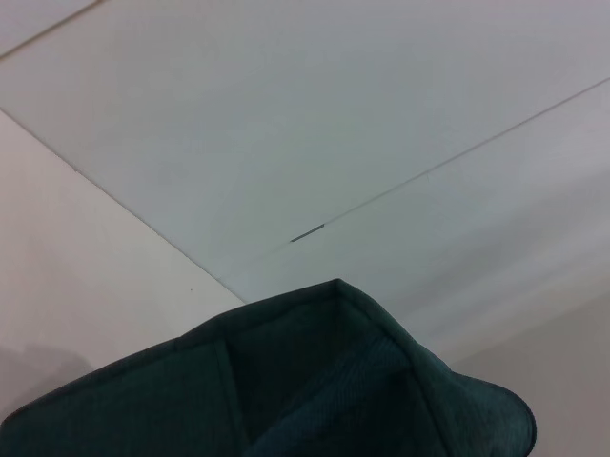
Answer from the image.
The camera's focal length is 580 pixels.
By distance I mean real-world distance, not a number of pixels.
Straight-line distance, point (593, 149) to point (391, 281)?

~33 centimeters

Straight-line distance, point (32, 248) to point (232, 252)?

~31 centimeters

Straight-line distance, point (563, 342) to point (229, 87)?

~142 centimeters

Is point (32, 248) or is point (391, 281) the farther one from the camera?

point (391, 281)

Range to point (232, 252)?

~65 centimeters

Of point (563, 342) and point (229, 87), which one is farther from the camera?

point (563, 342)

